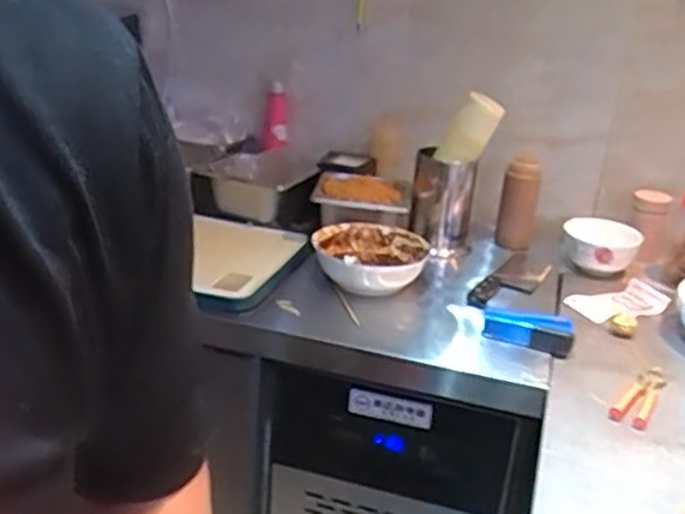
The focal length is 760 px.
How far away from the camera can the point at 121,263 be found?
24.7 cm

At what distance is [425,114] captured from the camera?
1446 millimetres

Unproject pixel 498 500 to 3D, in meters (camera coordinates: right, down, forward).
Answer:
(0.206, 0.321, 0.998)

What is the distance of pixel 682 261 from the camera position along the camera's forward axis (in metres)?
1.24

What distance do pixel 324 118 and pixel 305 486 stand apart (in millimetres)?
685

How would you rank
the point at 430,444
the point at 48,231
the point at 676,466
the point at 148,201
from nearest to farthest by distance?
the point at 48,231 → the point at 148,201 → the point at 676,466 → the point at 430,444

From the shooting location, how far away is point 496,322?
3.411 ft

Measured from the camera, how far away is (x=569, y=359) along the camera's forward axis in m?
0.99

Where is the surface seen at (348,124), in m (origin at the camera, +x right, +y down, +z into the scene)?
(0.012, -0.250, 1.437)

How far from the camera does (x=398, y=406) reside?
0.99 m

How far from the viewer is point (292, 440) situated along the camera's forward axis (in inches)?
42.27

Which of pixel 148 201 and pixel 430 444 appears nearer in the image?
pixel 148 201

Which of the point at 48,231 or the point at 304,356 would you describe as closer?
the point at 48,231

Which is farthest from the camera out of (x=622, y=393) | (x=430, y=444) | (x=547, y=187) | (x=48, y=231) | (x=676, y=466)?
(x=547, y=187)

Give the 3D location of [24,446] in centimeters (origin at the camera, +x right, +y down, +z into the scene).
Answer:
(-9.5, 5.6, 23.0)

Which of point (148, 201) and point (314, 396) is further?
point (314, 396)

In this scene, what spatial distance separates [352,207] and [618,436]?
533 mm

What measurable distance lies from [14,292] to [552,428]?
2.415ft

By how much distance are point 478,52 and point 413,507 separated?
814 mm

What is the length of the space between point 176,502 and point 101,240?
0.696ft

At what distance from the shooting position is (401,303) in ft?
3.63

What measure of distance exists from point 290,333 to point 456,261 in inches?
15.80

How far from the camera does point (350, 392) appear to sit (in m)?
1.01
